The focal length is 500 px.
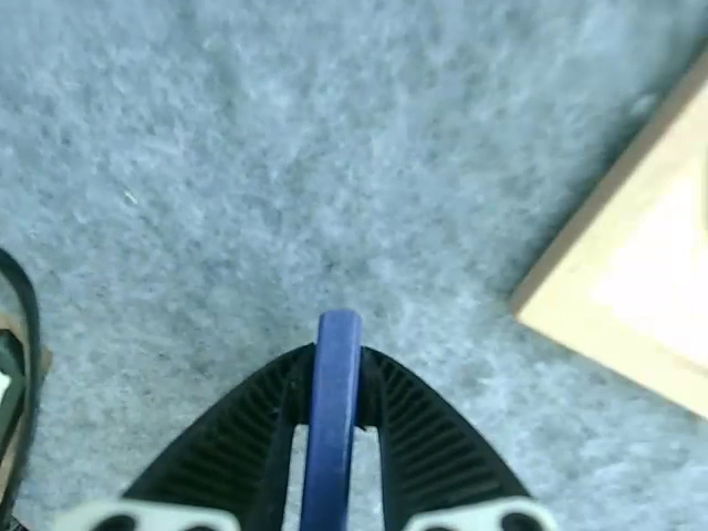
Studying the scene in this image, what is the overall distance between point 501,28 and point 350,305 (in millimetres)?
66

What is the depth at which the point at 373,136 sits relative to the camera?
0.327ft

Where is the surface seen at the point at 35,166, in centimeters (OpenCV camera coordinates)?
(-6.9, -2.1, 10.5)

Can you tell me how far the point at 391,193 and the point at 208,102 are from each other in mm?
40

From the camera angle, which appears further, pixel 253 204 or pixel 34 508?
pixel 34 508

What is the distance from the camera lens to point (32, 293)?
0.12 m

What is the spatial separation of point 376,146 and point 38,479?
0.14m

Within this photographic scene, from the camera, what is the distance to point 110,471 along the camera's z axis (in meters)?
0.15

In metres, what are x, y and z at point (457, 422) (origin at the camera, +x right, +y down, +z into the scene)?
(0.017, 0.030, 0.096)

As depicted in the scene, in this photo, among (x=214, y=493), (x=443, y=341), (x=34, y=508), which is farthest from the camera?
(x=34, y=508)

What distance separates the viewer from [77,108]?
9.9 cm

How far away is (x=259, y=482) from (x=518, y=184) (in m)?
0.07

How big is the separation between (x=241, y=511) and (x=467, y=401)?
71 mm

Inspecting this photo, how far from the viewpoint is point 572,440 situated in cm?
13.6

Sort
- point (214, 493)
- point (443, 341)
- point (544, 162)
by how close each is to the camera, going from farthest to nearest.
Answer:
point (443, 341)
point (544, 162)
point (214, 493)

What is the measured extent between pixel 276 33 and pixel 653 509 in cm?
16.2

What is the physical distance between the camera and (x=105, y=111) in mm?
99

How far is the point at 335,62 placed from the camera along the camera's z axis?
93 millimetres

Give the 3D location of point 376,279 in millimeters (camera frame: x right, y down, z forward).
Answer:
(2, 3, 115)

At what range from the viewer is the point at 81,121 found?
100mm

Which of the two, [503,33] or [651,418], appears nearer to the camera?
[503,33]

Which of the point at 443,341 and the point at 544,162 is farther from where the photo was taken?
the point at 443,341

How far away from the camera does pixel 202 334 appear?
123 millimetres
